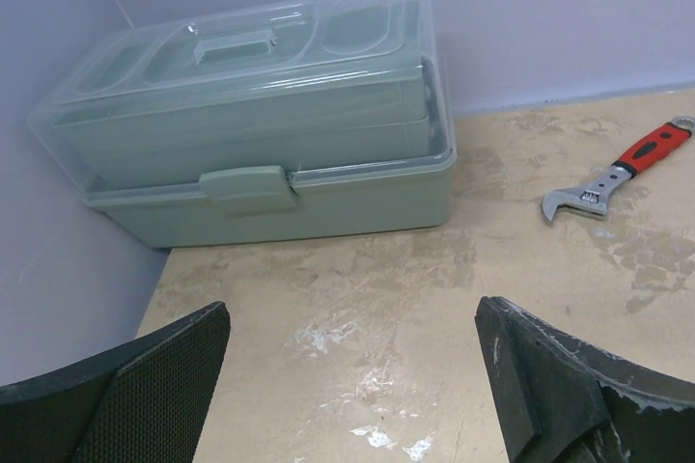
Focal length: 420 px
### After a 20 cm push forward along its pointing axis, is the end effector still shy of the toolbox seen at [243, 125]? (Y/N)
Y.

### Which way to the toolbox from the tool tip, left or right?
Left.

